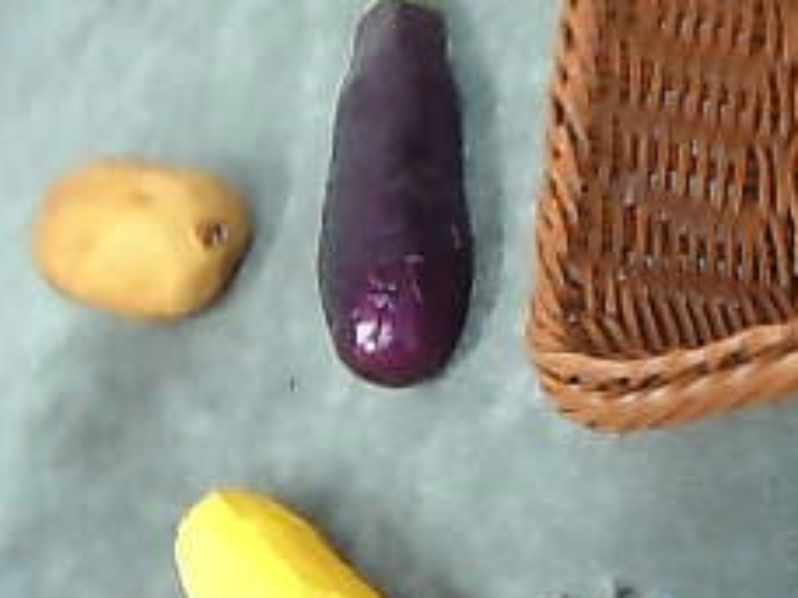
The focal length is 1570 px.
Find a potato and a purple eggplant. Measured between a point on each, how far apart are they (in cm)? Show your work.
Potato: at (145, 239), depth: about 53.5 cm
Purple eggplant: at (393, 222), depth: about 45.3 cm
Gap across the image: about 9.6 cm
Depth gap = 53.5 - 45.3 = 8.2 cm
Straight-line distance = sqrt(gap across the image^2 + depth gap^2) = sqrt(9.6^2 + 8.2^2) = 12.6 cm
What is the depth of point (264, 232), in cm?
56.0
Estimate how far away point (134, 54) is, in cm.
68.5
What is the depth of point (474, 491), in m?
0.433
